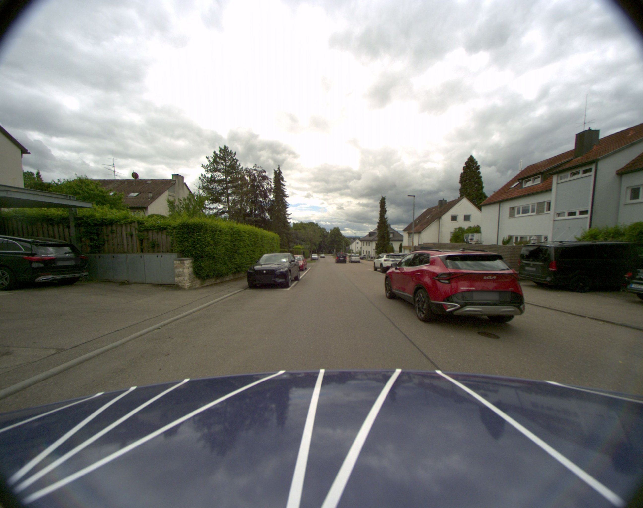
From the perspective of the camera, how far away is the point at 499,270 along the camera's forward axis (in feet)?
11.3

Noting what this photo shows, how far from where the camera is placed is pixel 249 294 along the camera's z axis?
947 centimetres

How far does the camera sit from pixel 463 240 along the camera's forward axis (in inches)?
1117

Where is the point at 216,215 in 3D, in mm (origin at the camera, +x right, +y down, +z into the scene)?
(-18589, -7222, 39520)

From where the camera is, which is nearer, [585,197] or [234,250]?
[234,250]

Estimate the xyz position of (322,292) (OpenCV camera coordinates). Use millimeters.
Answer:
(-22, 1520, 9628)

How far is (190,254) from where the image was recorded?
9338mm

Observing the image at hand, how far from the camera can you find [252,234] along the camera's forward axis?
48.3 ft

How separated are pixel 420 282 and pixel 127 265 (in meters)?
10.8

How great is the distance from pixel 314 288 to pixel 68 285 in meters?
9.35

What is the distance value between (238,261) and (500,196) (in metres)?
27.2

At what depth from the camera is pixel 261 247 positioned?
17.0 metres

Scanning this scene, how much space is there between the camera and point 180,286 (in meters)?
8.88

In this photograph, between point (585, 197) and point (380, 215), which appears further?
point (380, 215)

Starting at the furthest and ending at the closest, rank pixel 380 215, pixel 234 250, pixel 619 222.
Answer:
pixel 380 215, pixel 619 222, pixel 234 250

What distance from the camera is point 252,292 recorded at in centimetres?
1022

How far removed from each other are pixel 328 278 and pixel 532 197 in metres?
19.7

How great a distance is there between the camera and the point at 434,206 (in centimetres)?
4494

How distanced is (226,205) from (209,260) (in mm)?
29762

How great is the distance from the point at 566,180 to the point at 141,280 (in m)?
25.5

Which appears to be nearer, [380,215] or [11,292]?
[11,292]

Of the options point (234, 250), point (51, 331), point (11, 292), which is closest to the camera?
point (51, 331)

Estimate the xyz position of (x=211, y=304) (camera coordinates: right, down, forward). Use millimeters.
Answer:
(-3686, 1592, 7520)
